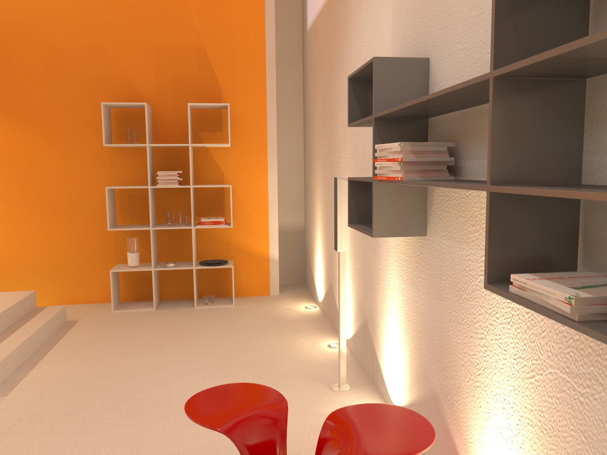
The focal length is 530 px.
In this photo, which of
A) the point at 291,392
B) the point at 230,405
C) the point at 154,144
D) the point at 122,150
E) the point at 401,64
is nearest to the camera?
the point at 230,405

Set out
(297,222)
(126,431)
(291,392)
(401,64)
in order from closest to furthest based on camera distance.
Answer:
(401,64)
(126,431)
(291,392)
(297,222)

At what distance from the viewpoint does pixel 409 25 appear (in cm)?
254

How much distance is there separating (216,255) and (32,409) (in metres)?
2.73

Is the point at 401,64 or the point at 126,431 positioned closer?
the point at 401,64

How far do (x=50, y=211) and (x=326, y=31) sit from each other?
3229mm

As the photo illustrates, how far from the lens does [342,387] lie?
3283 millimetres

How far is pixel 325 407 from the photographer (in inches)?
119

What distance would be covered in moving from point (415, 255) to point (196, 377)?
179 centimetres

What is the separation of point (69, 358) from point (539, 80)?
369cm

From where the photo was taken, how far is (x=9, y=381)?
136 inches

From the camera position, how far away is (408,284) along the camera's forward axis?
265cm

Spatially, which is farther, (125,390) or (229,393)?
(125,390)

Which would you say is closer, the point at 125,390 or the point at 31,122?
the point at 125,390

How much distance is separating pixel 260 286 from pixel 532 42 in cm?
465

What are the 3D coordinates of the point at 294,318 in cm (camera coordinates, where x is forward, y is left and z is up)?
(483, 8, -84)

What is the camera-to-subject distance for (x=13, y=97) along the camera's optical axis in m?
5.12

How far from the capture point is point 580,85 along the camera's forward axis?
1.31 meters

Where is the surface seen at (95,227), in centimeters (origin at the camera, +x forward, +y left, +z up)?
(537, 212, 0)

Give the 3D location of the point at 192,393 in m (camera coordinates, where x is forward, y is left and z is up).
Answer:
(3.23, 0.68, -1.02)

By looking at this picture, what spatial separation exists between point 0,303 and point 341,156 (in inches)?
119

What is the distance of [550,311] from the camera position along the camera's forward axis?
1080mm

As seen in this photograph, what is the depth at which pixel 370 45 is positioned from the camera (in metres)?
3.20
